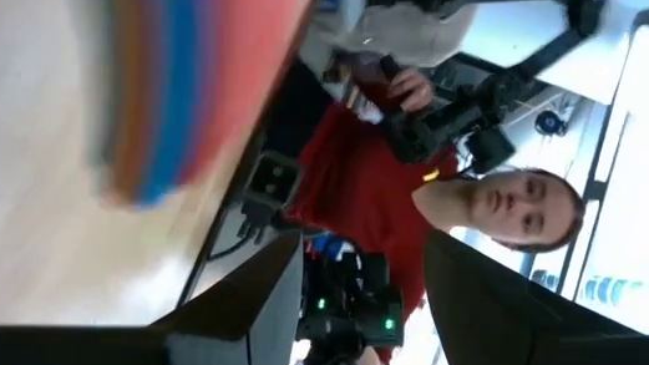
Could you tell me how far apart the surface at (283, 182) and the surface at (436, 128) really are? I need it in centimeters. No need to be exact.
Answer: 38
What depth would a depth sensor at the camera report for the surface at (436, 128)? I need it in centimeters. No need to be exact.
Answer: 67
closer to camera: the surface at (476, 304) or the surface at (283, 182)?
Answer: surface at (476, 304)
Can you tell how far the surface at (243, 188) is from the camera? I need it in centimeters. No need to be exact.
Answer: 38
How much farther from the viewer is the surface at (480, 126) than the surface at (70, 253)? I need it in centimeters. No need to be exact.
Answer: 48
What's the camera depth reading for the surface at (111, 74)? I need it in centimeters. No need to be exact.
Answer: 17
